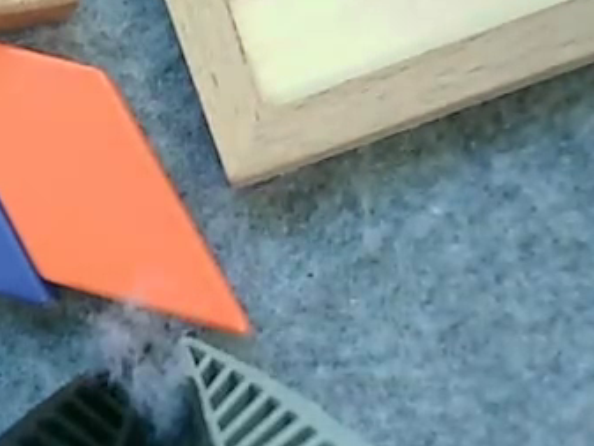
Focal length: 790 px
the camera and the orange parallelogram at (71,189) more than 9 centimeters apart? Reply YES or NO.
YES.

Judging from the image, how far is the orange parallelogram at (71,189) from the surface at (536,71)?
7.4 centimeters.

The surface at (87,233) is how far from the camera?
12.4 centimeters.

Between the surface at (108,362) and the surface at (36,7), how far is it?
5.8 centimeters.

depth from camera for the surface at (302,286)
13.3 centimeters.

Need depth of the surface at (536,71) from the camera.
12.6 centimeters.

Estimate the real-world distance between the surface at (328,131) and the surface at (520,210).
3.5 centimeters.

